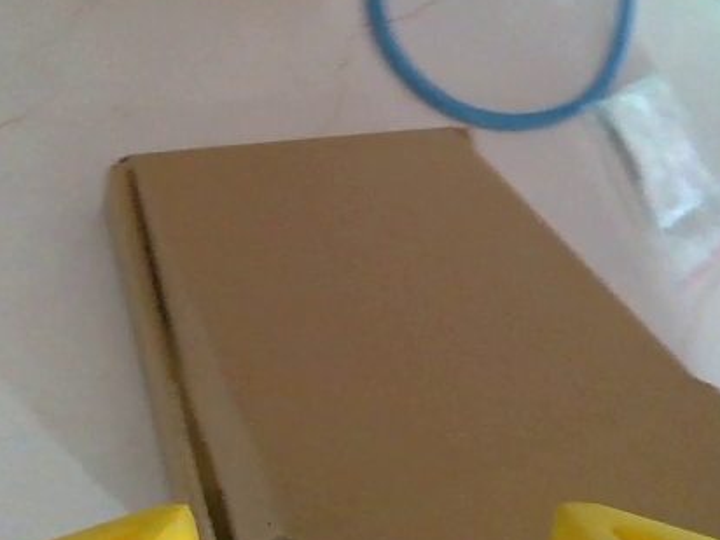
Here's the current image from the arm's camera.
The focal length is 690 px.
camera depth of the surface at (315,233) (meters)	0.23
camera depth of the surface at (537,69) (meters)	0.41
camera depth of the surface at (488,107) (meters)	0.38
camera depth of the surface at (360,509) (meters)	0.16
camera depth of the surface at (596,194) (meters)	0.41
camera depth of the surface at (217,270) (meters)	0.21
